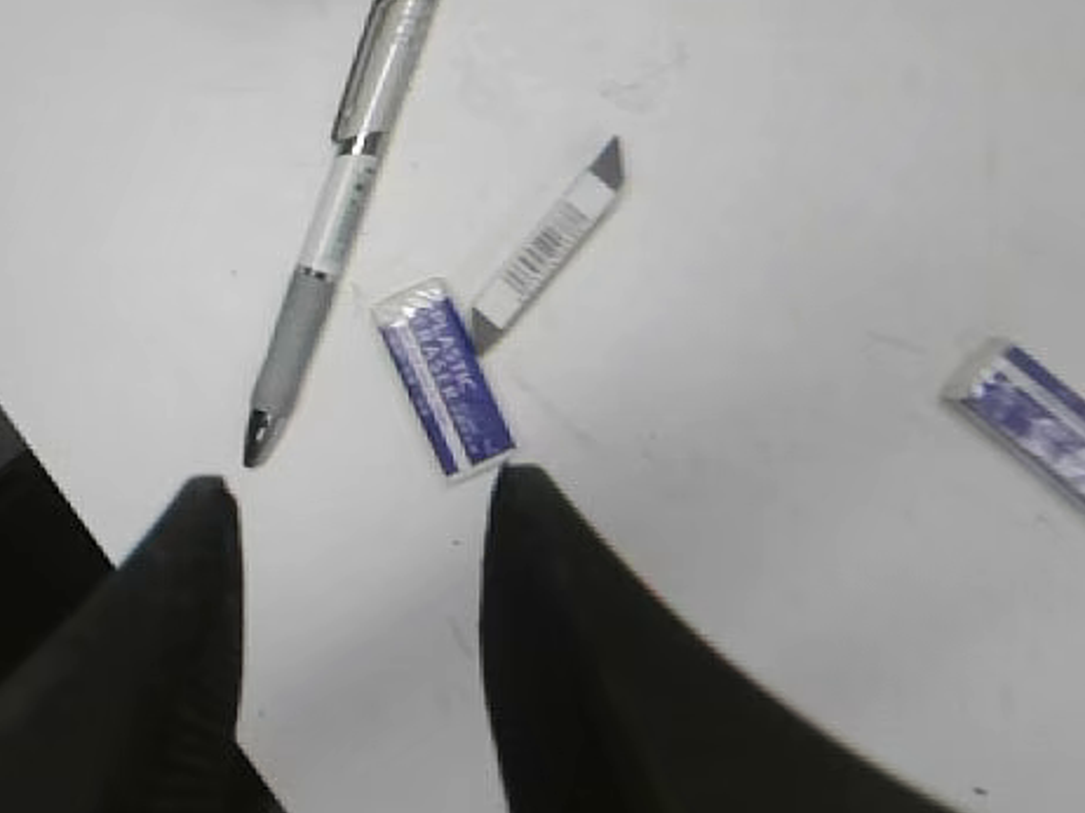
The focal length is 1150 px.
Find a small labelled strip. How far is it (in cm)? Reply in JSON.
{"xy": [548, 233], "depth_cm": 29.5}
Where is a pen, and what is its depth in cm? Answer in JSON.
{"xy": [344, 200], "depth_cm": 29.7}
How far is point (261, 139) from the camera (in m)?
0.302
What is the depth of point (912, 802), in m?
0.067
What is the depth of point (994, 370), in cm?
27.9
